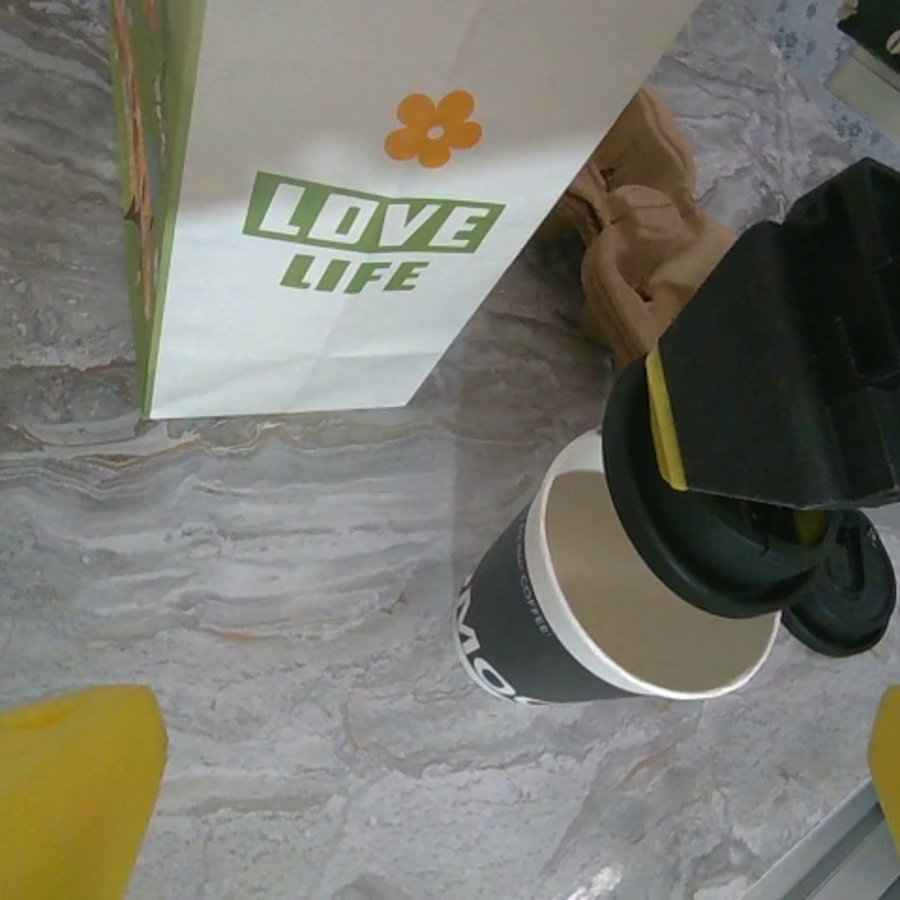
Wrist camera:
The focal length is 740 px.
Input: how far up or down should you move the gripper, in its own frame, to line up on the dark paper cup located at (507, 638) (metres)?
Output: Go 0.09 m down.
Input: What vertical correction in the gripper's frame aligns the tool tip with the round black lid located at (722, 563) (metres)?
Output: The gripper should go 0.04 m down.
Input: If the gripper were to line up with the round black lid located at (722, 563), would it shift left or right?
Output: Right, that's it.
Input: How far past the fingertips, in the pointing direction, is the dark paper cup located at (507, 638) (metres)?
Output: About 0.12 m.
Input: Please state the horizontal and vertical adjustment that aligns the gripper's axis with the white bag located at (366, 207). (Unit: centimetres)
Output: You'd move 4 cm to the left and 4 cm up.
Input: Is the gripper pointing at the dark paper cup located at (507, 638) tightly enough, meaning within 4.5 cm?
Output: No
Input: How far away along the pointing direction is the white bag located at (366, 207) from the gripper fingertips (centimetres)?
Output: Around 14 cm to go.
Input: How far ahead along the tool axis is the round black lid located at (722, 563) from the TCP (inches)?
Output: Around 4 in forward.
